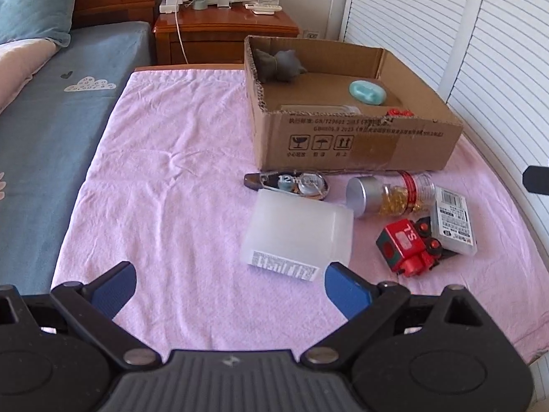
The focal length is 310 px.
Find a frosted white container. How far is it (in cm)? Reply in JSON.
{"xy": [295, 236], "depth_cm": 22.5}
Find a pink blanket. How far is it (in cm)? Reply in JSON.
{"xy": [163, 200], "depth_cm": 30.2}
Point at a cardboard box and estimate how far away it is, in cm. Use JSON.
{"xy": [302, 127], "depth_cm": 28.5}
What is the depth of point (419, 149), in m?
0.308
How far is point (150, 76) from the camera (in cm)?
48.6
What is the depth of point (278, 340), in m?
0.209
